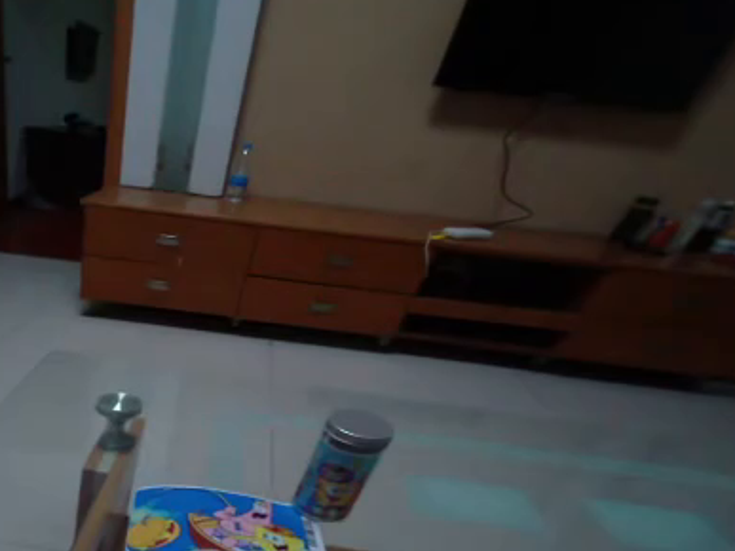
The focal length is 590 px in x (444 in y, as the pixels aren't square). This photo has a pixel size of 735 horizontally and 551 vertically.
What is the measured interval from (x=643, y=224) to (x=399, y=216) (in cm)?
79.4

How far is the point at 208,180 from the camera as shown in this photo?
6.373ft

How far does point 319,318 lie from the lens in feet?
5.966

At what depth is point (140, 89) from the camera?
182.0 centimetres

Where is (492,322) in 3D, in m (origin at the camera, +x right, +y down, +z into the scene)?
(0.319, 0.179, 1.796)

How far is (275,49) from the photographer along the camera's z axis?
1.930m

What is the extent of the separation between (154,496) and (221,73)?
1.758 meters

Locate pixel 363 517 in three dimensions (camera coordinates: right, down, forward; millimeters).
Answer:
(10, 471, 848)

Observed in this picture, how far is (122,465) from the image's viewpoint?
0.575m

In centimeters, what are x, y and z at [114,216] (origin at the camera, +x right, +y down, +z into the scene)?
(-64.7, -21.9, 154.5)

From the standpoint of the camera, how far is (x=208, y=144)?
6.268 ft

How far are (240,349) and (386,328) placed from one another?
435 millimetres

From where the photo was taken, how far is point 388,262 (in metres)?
1.771

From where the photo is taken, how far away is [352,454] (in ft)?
1.495

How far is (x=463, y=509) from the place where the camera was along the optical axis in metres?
0.849
